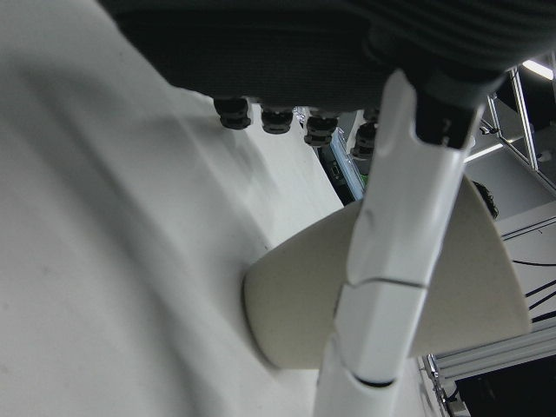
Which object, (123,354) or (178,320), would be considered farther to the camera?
(178,320)

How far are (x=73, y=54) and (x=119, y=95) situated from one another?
0.070 feet

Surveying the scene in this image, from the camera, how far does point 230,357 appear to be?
15.6 cm

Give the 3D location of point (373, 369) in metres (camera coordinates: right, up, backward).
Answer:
(0.021, -0.036, -0.088)

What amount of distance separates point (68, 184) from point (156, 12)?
59mm

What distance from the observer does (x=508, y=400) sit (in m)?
1.195

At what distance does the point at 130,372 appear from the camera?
0.109 meters

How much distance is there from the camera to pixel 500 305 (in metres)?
0.137

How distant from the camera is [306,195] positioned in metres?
0.388

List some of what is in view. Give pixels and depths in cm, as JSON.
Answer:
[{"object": "cup", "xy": [295, 304], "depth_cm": 16.4}]

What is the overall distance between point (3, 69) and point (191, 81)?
57 millimetres

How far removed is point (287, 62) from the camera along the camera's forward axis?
86 mm

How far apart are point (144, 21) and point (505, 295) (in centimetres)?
13.5

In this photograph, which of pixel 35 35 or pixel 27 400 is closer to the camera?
pixel 27 400

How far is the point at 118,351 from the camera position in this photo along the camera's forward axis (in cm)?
10.7

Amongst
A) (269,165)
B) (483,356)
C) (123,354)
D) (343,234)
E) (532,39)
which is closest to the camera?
(532,39)

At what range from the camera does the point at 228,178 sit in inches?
8.82

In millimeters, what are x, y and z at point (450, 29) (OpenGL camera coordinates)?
(26, 27, -61)
